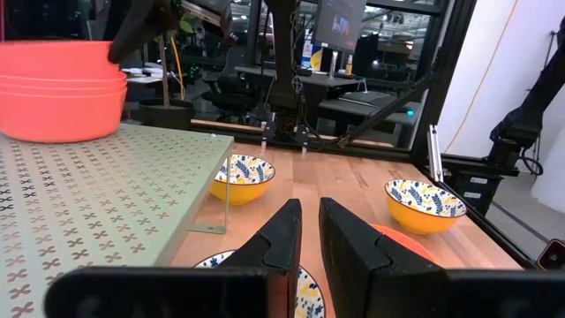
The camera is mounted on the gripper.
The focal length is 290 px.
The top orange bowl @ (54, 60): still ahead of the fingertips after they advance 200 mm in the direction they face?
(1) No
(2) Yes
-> (1)
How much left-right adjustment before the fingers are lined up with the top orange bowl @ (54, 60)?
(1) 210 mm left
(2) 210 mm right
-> (1)
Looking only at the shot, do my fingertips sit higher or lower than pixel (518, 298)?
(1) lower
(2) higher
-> (2)
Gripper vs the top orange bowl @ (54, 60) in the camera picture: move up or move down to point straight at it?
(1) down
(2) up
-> (2)
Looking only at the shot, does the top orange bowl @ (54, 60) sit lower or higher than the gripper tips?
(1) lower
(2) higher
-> (2)
